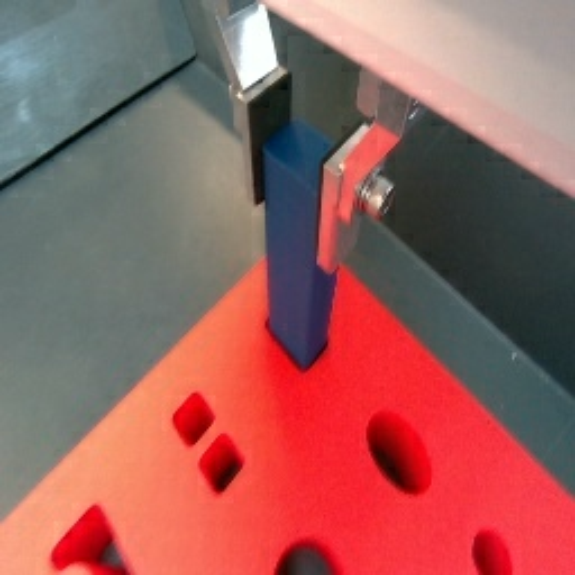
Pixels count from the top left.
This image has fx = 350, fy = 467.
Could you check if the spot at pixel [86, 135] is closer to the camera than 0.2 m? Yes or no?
No
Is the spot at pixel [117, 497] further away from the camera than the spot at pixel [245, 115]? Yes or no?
Yes
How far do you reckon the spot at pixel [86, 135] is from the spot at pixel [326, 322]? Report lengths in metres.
0.317 m
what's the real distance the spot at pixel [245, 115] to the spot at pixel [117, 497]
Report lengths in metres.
0.152 m
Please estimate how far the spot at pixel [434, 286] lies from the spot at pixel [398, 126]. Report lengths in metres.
0.204 m
